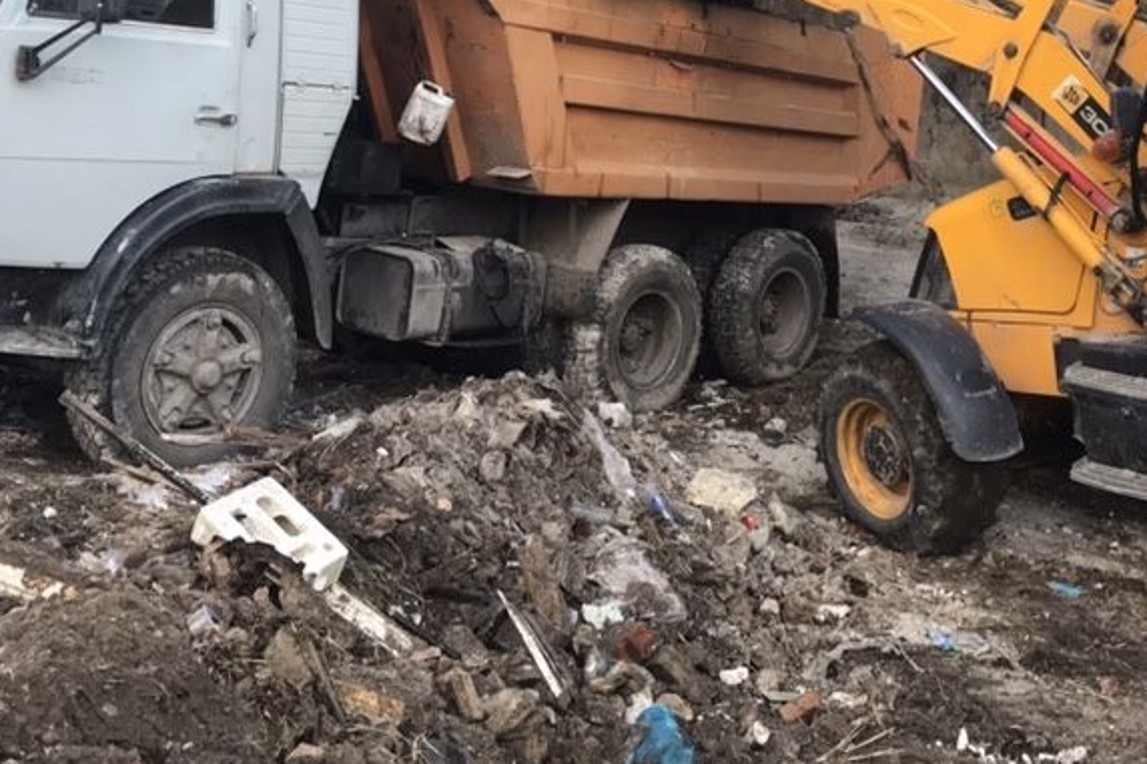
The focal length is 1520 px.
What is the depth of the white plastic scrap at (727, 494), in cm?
524.6
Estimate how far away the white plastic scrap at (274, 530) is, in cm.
383.6
